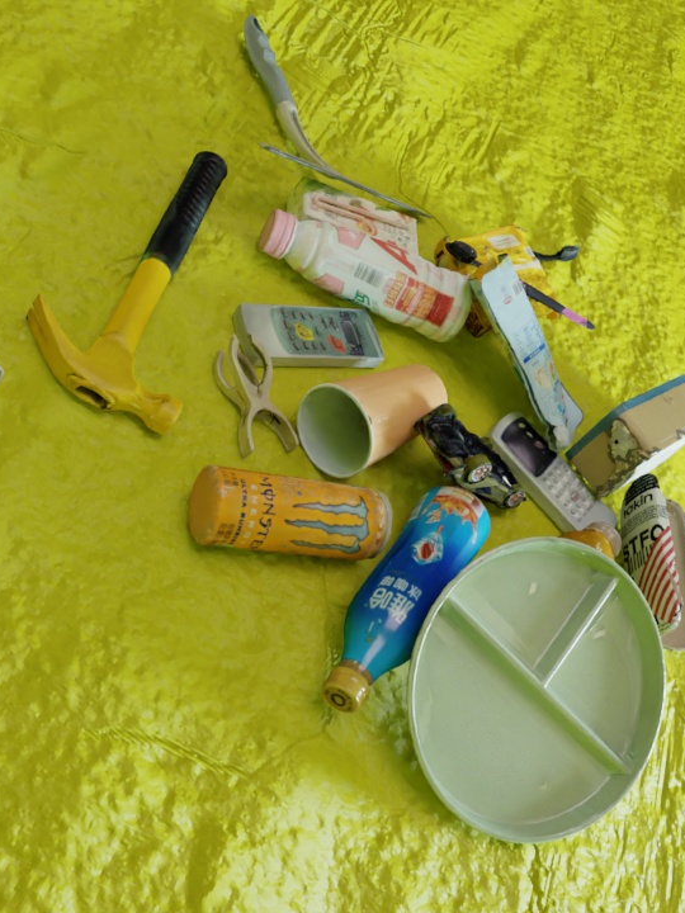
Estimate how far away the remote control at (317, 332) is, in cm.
101.2
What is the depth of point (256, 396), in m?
0.915
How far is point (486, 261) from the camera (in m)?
1.166
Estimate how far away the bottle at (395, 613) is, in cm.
89.1
